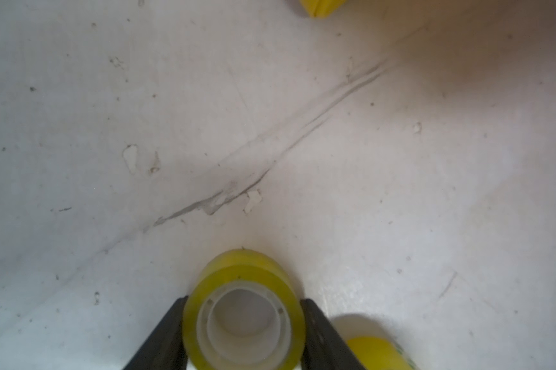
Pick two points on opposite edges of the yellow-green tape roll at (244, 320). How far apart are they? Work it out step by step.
Real size ≈ 4.4 cm
Edge pixels: (183, 316), (303, 316)
Apparent size = 303 − 183 = 120 px
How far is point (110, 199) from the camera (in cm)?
9.5
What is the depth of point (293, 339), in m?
0.078
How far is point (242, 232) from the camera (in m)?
0.096
